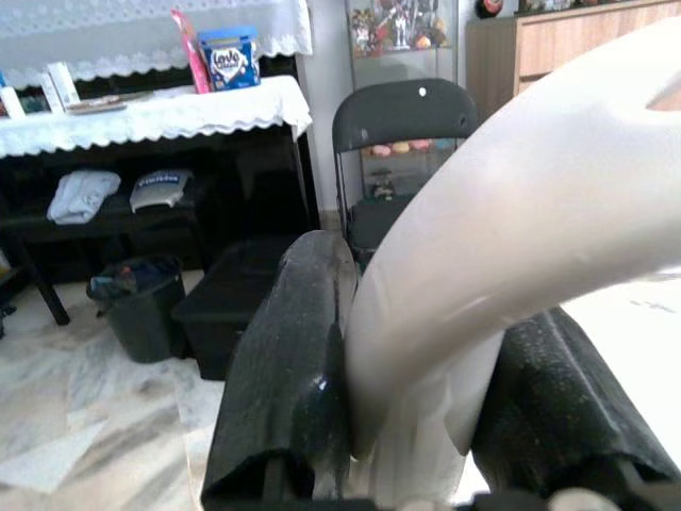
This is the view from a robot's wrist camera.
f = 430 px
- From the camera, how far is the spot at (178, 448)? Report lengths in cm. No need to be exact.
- Its depth is about 99cm.
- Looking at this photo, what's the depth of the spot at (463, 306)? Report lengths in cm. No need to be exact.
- Somewhere near 7cm.
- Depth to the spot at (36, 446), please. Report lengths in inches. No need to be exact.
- Depth: 41in.
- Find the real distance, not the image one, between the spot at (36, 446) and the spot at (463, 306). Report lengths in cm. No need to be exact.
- roughly 132cm
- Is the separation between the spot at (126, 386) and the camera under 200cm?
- yes
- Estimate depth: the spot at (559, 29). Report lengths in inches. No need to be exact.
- Estimated at 48in.
